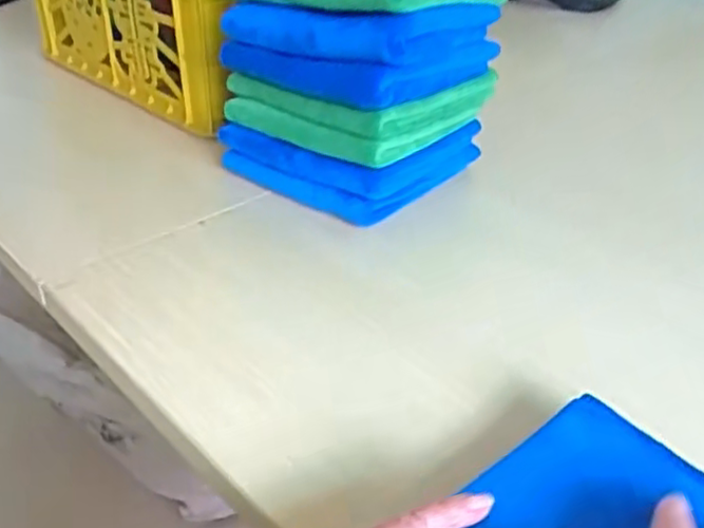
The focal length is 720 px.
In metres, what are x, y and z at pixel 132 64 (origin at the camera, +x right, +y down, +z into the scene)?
(-0.252, -0.229, 0.820)

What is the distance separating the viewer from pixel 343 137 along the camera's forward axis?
57.5 cm

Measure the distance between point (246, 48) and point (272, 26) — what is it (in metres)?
0.030

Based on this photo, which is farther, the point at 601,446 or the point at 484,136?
the point at 484,136

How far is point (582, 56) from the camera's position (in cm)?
126.5

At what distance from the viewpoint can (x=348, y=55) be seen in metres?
0.550

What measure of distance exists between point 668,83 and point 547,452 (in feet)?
3.481

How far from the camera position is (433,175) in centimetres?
64.8

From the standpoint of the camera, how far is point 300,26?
58.1cm

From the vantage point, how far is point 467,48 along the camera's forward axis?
61.4 cm

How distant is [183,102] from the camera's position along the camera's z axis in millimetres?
776

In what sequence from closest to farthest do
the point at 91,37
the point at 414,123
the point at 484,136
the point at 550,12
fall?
the point at 414,123, the point at 91,37, the point at 484,136, the point at 550,12

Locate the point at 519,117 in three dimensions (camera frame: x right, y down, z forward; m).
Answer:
(0.275, -0.240, 1.189)

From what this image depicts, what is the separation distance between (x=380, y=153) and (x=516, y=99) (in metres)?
0.698

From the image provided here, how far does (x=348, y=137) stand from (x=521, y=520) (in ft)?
1.073

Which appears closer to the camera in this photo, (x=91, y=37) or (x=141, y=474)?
(x=91, y=37)

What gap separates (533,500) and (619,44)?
1.120 metres

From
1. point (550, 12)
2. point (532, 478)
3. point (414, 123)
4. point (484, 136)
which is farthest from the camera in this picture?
point (550, 12)

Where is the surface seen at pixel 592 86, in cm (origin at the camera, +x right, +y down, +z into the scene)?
(41.0, -30.3, 123.8)

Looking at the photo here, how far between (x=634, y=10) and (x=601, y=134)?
297 millimetres

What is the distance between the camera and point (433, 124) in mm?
611

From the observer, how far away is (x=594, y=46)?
1.285 m

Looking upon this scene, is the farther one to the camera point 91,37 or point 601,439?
point 91,37
